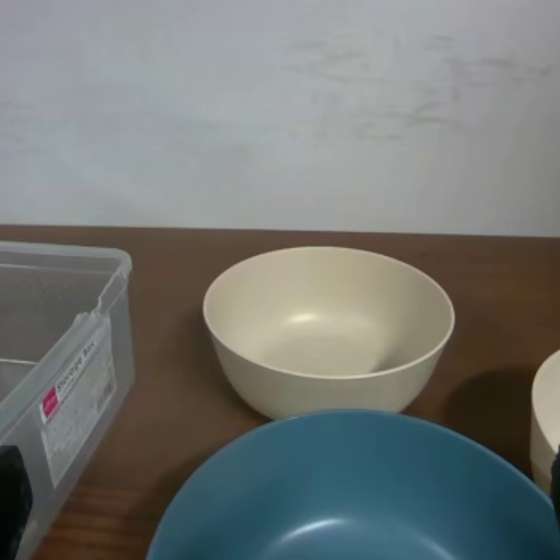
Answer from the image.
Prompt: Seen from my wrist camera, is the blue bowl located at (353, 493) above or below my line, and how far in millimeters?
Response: Down: 136 millimetres.

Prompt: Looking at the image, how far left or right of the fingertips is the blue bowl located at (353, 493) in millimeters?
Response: Right: 39 millimetres.

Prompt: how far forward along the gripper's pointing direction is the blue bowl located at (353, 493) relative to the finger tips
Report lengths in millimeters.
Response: Approx. 124 millimetres.

